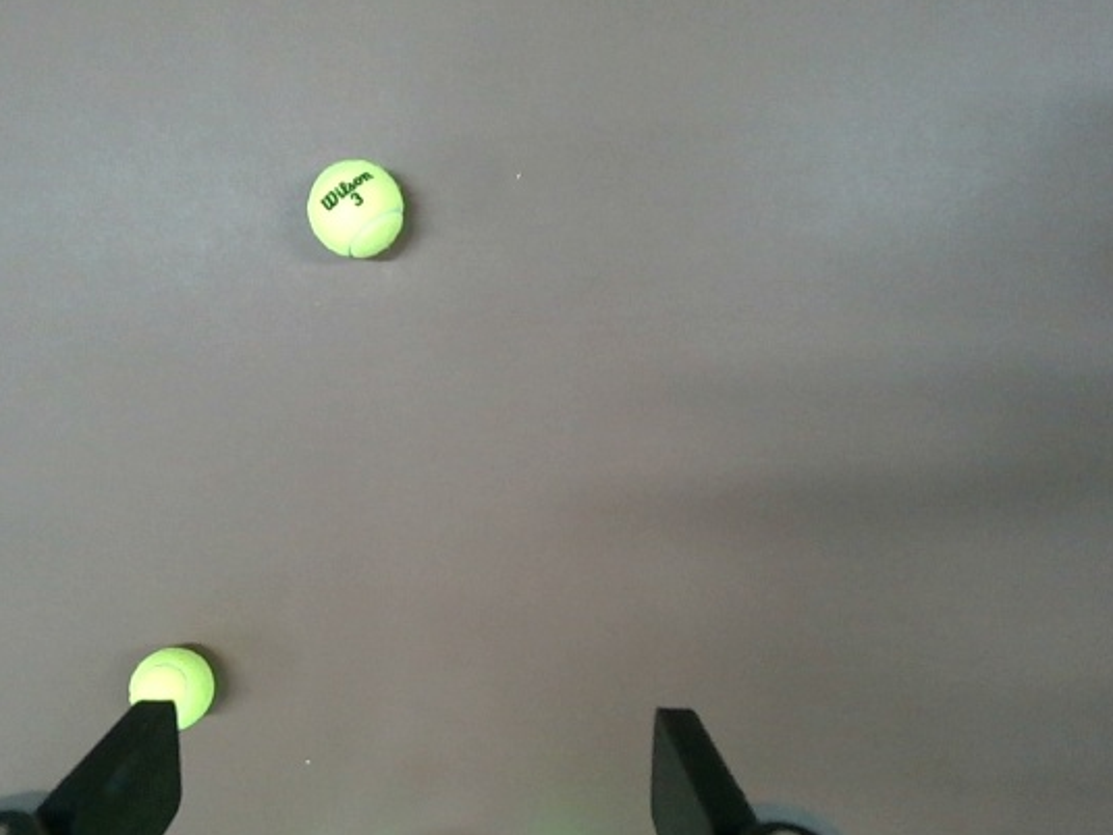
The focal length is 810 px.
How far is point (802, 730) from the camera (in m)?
0.697
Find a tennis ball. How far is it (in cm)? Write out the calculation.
Position in the image: (358, 206)
Edges: (356, 160), (356, 256)
Size in pixels = 256 - 160 = 96 px
Real size: about 6.6 cm
Distance = focal length * real size / size in pixels = 810 * 6.6 / 96 = 55.7 cm
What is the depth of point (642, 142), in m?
0.601
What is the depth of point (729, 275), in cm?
61.9
